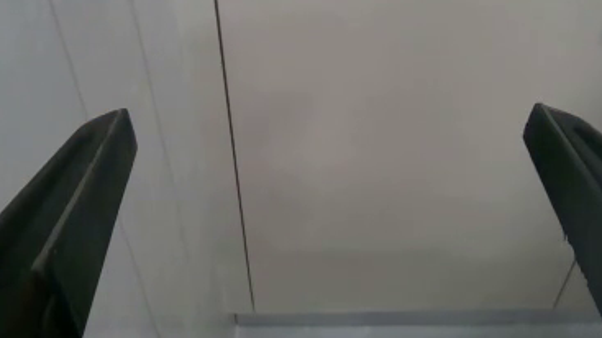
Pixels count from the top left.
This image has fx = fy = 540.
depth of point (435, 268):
71.4cm
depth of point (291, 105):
56.7cm
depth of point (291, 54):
52.8cm
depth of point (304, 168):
61.9cm
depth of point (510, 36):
51.6cm
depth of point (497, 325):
82.3cm
